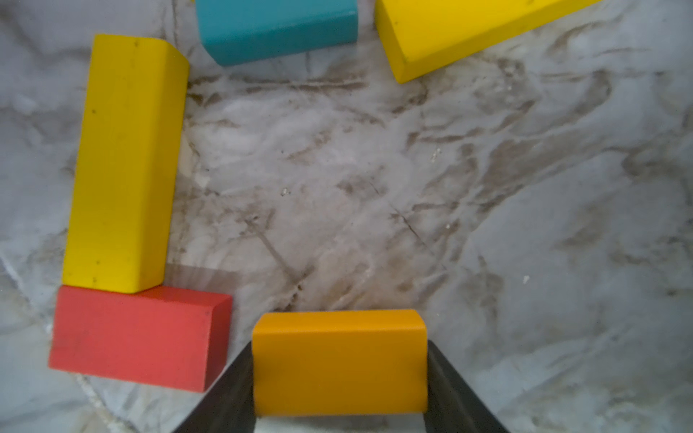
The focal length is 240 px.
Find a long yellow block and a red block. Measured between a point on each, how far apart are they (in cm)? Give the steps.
Long yellow block: pixel (138, 69), depth ≈ 9.2 cm
Red block: pixel (152, 337), depth ≈ 8.8 cm
Offset in the image plane ≈ 9.3 cm
Depth offset = 9.2 − 8.8 = 0.4 cm
Total distance = √(offset in the image plane² + depth offset²) = √(9.3² + 0.4²) = 9.3 cm
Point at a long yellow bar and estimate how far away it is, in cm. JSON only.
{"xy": [431, 32], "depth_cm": 8.7}
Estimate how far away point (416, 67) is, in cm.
9.3
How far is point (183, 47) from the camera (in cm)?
10.6
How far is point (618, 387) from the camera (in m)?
0.095
